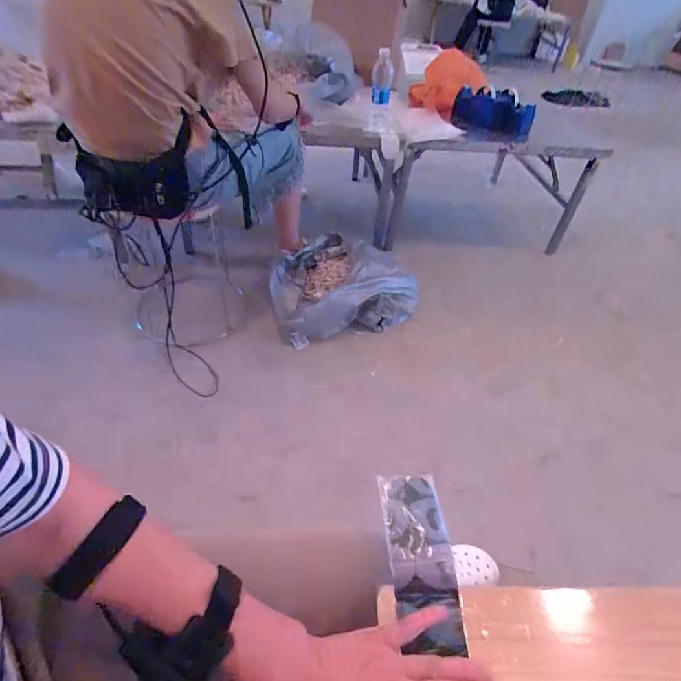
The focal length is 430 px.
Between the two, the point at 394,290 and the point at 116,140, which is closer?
the point at 116,140

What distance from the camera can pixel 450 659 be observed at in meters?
0.362

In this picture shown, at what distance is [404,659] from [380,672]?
24 millimetres

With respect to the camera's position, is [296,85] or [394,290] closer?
[394,290]

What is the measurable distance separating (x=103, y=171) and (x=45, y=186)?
2.196 ft

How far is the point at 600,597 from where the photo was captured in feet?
1.379

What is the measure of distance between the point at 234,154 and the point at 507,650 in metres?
1.082

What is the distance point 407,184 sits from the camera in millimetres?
1598

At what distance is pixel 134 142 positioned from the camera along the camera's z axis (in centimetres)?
87.1

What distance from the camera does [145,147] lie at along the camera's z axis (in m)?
0.876

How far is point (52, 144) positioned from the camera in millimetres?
1267

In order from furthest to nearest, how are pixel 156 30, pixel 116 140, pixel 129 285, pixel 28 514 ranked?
pixel 129 285, pixel 116 140, pixel 156 30, pixel 28 514

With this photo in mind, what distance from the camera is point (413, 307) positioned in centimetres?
140.9

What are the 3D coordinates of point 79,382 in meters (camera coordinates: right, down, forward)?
(-0.694, 0.113, 1.134)

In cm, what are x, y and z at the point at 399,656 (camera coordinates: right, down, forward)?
(4.9, 26.4, 35.5)

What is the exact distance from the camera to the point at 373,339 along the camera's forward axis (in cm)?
135.3

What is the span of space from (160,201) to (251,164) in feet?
1.132

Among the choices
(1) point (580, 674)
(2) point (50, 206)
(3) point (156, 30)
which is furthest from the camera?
(2) point (50, 206)

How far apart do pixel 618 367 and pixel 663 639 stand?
46.60 inches

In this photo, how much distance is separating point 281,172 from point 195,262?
47.6 cm

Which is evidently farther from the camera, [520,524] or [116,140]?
[520,524]

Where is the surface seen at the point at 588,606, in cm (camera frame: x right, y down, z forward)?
(24.1, 25.9, 41.3)

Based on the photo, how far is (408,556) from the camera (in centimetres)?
42.5
